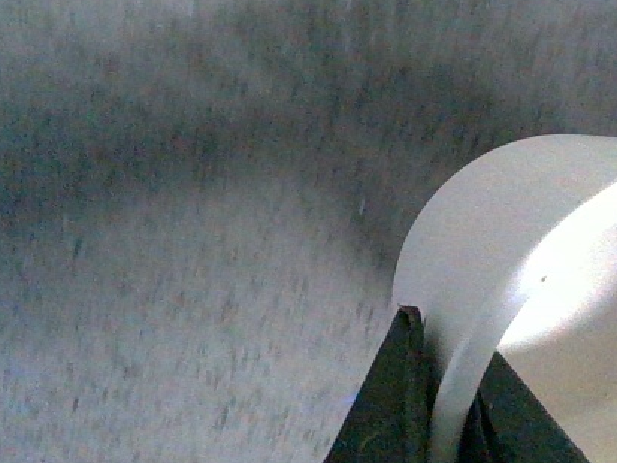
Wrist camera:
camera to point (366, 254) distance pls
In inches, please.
Maybe 8.3in.
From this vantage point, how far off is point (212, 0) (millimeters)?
About 220mm from the camera.
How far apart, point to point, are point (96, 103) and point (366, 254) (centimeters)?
roughly 11.3cm
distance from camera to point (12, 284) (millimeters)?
227mm from the camera.
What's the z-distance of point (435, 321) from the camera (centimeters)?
It's 9.1cm away.
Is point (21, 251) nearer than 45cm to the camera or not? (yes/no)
yes
